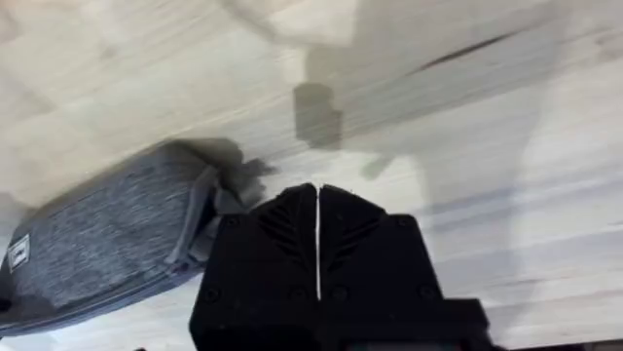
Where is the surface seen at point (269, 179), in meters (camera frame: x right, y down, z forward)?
(-0.036, 0.007, 0.272)

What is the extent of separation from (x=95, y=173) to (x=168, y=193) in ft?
0.332

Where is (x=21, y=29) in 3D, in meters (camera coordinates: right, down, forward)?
(-0.180, -0.086, 0.217)

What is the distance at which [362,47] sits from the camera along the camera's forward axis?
20.6 cm

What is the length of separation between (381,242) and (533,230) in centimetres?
20.7

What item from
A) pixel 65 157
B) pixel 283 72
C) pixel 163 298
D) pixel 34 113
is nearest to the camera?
pixel 283 72

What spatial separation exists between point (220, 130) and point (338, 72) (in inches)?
3.62

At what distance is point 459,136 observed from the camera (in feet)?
0.772

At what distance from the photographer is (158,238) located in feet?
0.724

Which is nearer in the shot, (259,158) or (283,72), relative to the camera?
(283,72)

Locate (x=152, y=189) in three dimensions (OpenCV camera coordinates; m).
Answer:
(-0.106, 0.013, 0.231)

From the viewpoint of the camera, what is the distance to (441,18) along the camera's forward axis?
19.3cm

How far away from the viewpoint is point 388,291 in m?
0.113

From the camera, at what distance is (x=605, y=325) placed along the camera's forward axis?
1.137ft

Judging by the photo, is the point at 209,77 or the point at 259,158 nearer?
the point at 209,77

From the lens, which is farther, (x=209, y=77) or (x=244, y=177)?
(x=244, y=177)

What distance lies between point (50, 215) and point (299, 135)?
19.7 centimetres

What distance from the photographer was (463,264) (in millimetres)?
311

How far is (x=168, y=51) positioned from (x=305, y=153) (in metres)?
0.109

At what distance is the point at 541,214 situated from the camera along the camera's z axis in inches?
10.62

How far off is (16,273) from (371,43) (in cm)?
31.1

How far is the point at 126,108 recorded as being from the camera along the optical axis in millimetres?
245

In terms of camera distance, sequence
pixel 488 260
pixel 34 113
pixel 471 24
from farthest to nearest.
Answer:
pixel 488 260 → pixel 34 113 → pixel 471 24
